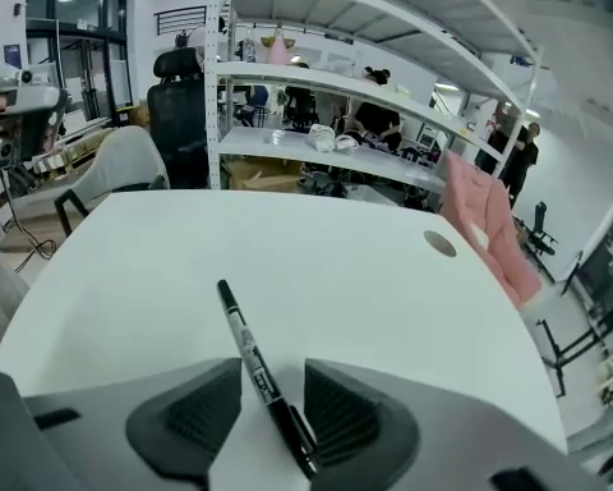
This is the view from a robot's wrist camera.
Input: Between pixel (330, 134) and pixel (312, 242), what's closest to the camera? Return JSON.
Output: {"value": "pixel (312, 242)"}
Input: Between pixel (211, 212) and pixel (397, 353), what's closest to the camera? Return JSON.
Output: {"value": "pixel (397, 353)"}
Input: Between pixel (162, 321) and pixel (434, 201), what's closest to the camera? Return JSON.
Output: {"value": "pixel (162, 321)"}
Input: Between pixel (162, 321) and pixel (441, 342), what's the distance, in centimeters? Return JSON.
Output: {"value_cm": 24.2}
Input: How far away does pixel (441, 342) sit from the point where this was shot, in centimeters? Return JSON.
Output: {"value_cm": 15.4}
Input: How far does pixel (312, 242) sit from pixel (330, 134), in centimeters? Return JSON.
Output: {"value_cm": 93.6}
